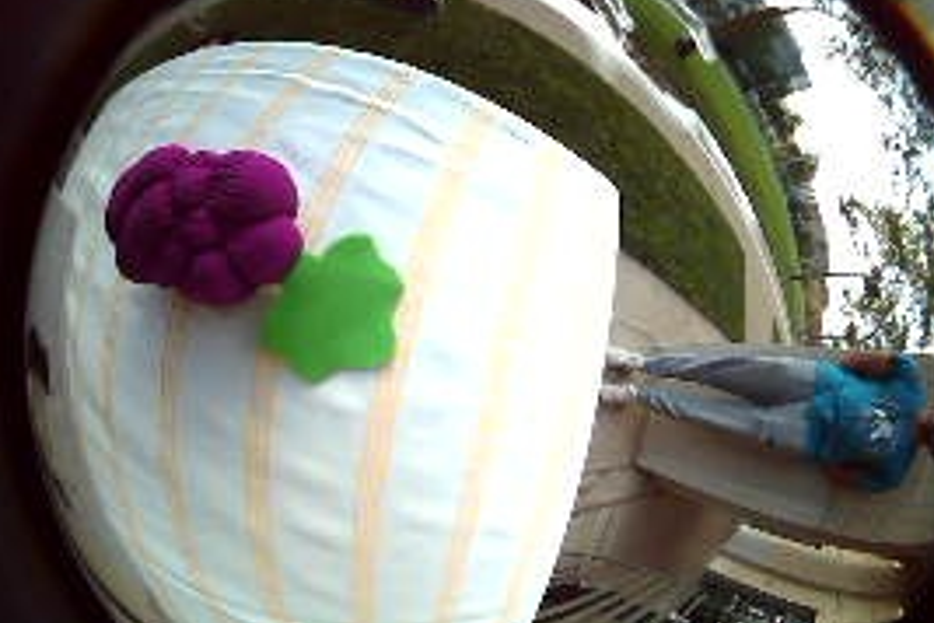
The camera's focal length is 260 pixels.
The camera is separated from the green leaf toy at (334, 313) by four inches.
